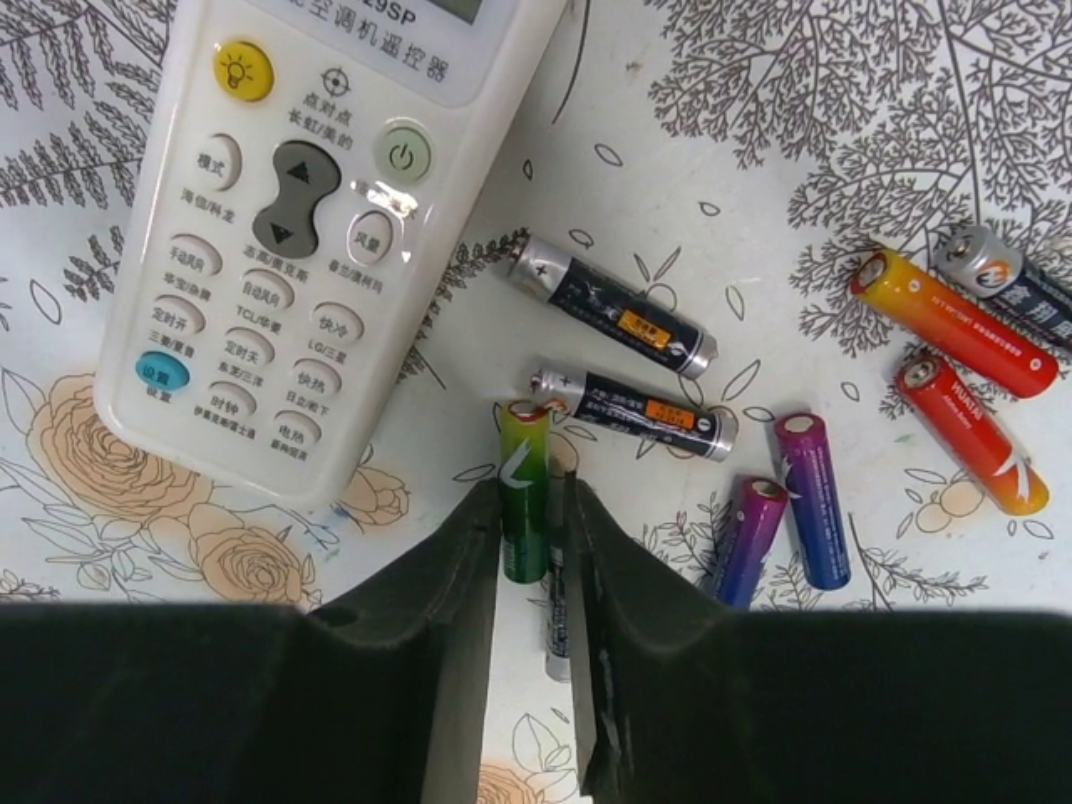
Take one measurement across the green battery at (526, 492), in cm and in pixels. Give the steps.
Actual size ≈ 1.0 cm
Opposite edges: (499, 492), (548, 492)
Apparent size = 548 - 499 = 49 px
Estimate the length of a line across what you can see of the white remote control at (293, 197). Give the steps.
Actual size ≈ 4.8 cm
Opposite edges: (151, 133), (444, 265)
Apparent size = sqrt((444 - 151)^2 + (265 - 133)^2) = 321 px
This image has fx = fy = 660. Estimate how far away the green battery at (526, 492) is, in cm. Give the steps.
Distance = focal length * actual size / apparent size = 660 * 1.0 / 49 = 13.5 cm
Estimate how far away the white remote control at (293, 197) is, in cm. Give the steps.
Distance = focal length * actual size / apparent size = 660 * 4.8 / 321 = 9.9 cm
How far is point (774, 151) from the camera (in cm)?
11.8
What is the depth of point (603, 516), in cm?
11.7
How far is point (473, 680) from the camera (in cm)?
10.1
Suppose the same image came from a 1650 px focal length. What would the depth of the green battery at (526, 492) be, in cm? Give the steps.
Distance = focal length * actual size / apparent size = 1650 * 1.0 / 49 = 33.7 cm
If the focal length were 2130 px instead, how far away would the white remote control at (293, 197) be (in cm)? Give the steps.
Distance = focal length * actual size / apparent size = 2130 * 4.8 / 321 = 31.9 cm
